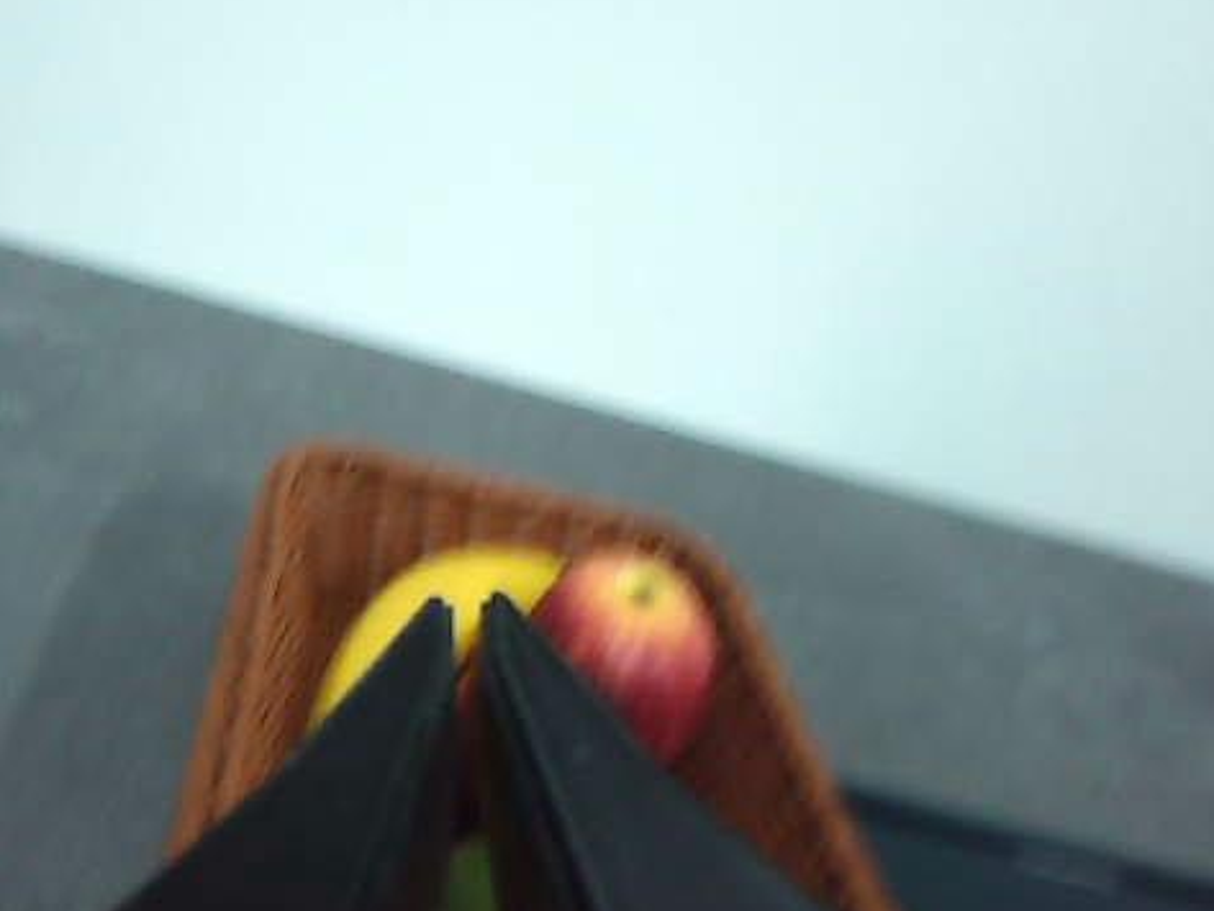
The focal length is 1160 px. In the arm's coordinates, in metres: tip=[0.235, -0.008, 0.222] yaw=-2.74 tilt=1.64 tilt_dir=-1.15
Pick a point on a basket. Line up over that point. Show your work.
Basket: at (342, 514)
Going straight down, the gripper lands: below the image
Offset right in the image ≈ -0.014 m
Offset up in the image ≈ 0.310 m
Image right, in the arm's axes = (cos(yaw), sin(yaw)) = (cos(-2.74), sin(-2.74)) = (-0.920, -0.391)
Image up, in the arm's axes = (-sin(yaw), cos(yaw)) = (0.391, -0.920)
Move = offset right × image right + offset up × image up = -0.014 × (-0.920, -0.391) + 0.310 × (0.391, -0.920) = (0.134, -0.280) m
Target = tip + move = (0.235, -0.008) + (0.134, -0.280) = (0.369, -0.288) m
Length of the move = √(0.134² + (-0.280)²) = 0.310 m
Lined up already (within 0.02 m)? 0.310 ≥ 0.02, so no
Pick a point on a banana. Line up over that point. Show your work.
Banana: at (468, 573)
Going straight down, the gripper lands: below the image
Offset right in the image ≈ 0.036 m
Offset up in the image ≈ 0.276 m
Image right, in the arm's axes = (cos(yaw), sin(yaw)) = (cos(-2.74), sin(-2.74)) = (-0.920, -0.391)
Image up, in the arm's axes = (-sin(yaw), cos(yaw)) = (0.391, -0.920)
Move = offset right × image right + offset up × image up = 0.036 × (-0.920, -0.391) + 0.276 × (0.391, -0.920) = (0.075, -0.268) m
Target = tip + move = (0.235, -0.008) + (0.075, -0.268) = (0.310, -0.276) m
Length of the move = √(0.075² + (-0.268)²) = 0.278 m
Lined up already (within 0.02 m)? 0.278 ≥ 0.02, so no
